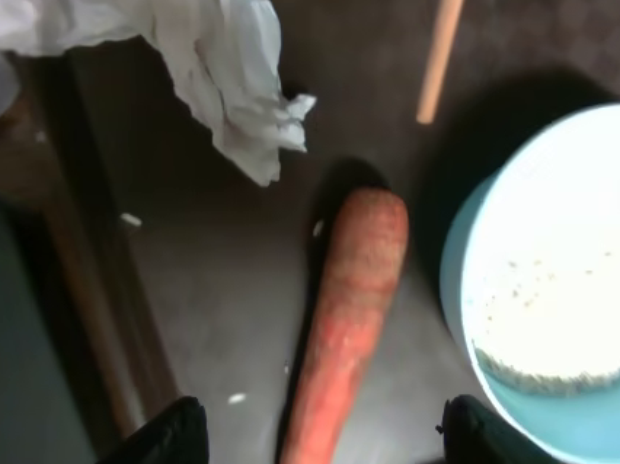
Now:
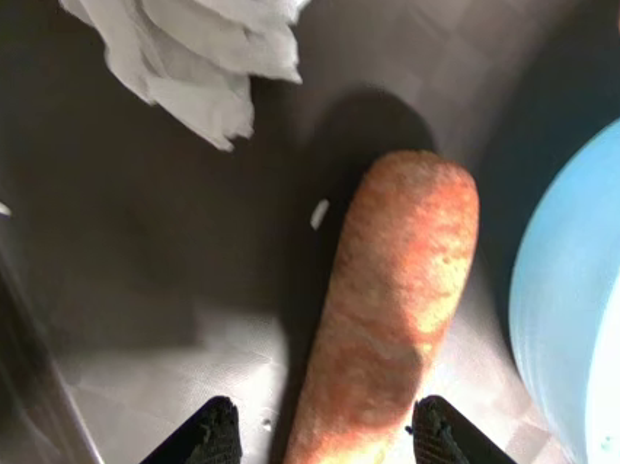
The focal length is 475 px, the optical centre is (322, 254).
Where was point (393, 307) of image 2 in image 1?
[358, 271]
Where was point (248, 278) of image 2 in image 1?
[275, 267]
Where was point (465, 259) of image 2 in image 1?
[399, 244]
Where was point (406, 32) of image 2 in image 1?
[367, 124]
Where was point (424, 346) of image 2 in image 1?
[377, 295]
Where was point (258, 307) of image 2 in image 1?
[281, 285]
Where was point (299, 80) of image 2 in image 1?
[305, 151]
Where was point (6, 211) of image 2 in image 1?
[139, 222]
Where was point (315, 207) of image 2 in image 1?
[315, 224]
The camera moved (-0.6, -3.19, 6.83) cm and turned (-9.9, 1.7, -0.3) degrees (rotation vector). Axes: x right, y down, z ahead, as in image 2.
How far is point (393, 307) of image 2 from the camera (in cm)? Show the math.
In image 1: (358, 271)
Lens distortion: small
With the camera's turn undone = (358, 271) rotated by (9.9, -1.7, 0.3) degrees = (344, 189)
Shift in y = 189 - 307 = -118 px
Pixels from centre = 189 - 254 = -65 px
Depth = (focal length × move down - pixels from centre × move ahead) / shift = (475 × (-3.19) - (-65) × 6.83) / (-118) = (-1515.25 - (-443.95)) / (-118) = -1071.3 / (-118) = 9.1 cm
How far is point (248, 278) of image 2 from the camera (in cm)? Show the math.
In image 1: (275, 267)
Lens distortion: small
With the camera's turn undone = (275, 267) rotated by (9.9, -1.7, 0.3) degrees = (260, 184)
Shift in y = 184 - 278 = -94 px
Pixels from centre = 184 - 254 = -70 px
Depth = (focal length × move down - pixels from centre × move ahead) / shift = (475 × (-3.19) - (-70) × 6.83) / (-94) = (-1515.25 - (-478.1)) / (-94) = -1037.15 / (-94) = 11.0 cm
